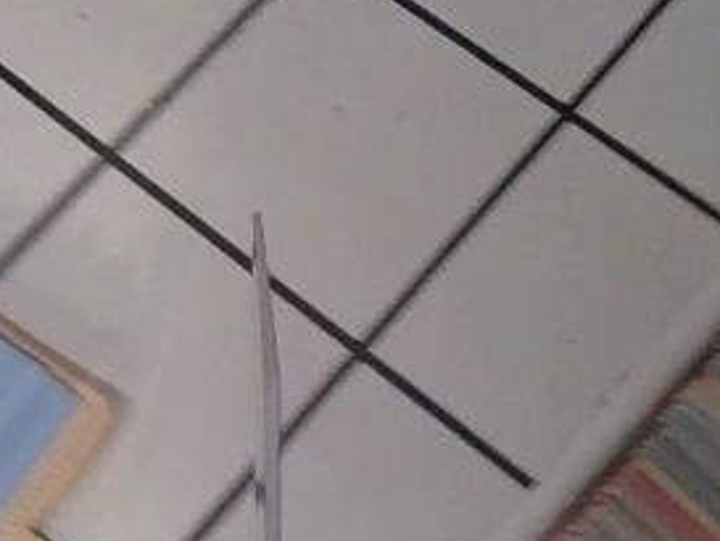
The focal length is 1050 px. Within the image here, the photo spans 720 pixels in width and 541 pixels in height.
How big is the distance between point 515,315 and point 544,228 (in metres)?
0.029

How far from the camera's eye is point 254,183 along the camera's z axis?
12.62 inches

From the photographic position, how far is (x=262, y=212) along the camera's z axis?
317mm

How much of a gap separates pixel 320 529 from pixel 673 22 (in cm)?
19.4

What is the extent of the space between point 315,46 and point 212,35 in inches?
1.29

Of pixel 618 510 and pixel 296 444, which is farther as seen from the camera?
pixel 296 444

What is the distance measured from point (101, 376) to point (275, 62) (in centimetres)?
11.4

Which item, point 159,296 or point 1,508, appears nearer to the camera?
point 1,508

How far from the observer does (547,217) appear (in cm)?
32.0

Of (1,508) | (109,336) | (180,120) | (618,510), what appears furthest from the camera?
(180,120)

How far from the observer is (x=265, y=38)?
0.341 metres

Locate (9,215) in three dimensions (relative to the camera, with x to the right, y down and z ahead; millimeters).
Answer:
(-107, -17, 313)

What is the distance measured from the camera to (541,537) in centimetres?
24.0

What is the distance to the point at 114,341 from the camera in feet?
0.979

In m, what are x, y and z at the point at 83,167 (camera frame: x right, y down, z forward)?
(-0.085, -0.032, 0.320)

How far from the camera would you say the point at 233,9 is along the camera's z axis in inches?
13.57

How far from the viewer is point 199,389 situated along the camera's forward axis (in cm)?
29.4

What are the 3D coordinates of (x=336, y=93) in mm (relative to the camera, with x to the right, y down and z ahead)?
(-8, -54, 334)

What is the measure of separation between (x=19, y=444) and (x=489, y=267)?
144 mm

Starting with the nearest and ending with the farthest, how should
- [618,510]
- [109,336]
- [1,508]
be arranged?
[618,510]
[1,508]
[109,336]

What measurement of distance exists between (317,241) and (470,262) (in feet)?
0.148

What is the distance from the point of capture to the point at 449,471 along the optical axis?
28.8 cm
